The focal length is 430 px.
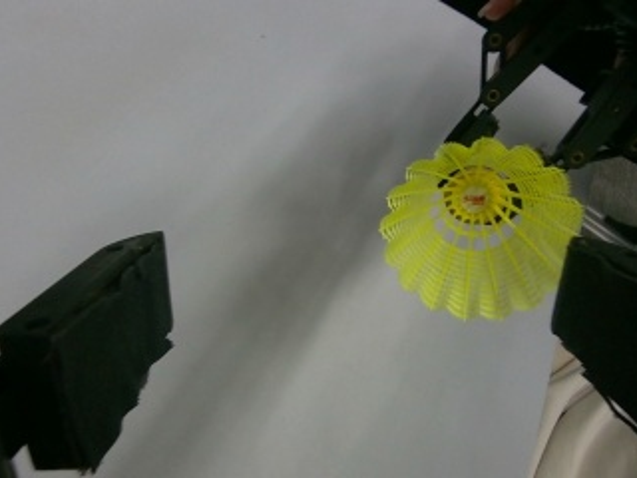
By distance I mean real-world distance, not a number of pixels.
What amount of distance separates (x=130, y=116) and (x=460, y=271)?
0.240 m

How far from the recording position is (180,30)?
0.338 meters

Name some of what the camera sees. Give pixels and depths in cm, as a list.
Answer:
- shuttlecock (480, 226): 15.9 cm

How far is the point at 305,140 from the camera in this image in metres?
0.323

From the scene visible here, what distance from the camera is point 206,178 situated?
11.23 inches

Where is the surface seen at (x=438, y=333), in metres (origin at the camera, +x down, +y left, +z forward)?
(0.062, -0.079, 0.284)

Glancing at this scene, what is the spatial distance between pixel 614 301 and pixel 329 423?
192 mm

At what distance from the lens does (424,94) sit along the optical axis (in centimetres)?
38.5

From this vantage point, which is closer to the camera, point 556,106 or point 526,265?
point 526,265

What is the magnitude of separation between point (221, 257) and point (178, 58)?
0.543ft

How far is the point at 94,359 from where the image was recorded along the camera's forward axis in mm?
68

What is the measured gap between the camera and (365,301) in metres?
0.278

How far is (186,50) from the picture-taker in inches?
13.01

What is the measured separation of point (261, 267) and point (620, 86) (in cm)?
20.1

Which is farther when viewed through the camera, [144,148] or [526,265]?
[144,148]

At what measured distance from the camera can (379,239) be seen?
0.303m

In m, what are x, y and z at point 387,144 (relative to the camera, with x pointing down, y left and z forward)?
(-0.076, -0.055, 0.345)

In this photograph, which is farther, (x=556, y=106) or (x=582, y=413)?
(x=556, y=106)
